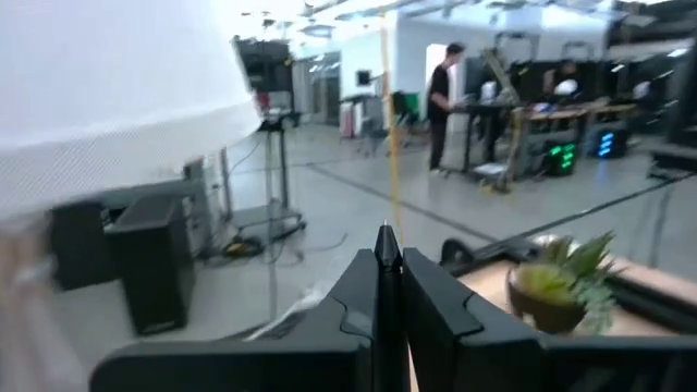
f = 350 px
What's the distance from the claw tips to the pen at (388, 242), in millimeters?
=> The pen at (388, 242) sits 7 millimeters from the gripper's fingertips.
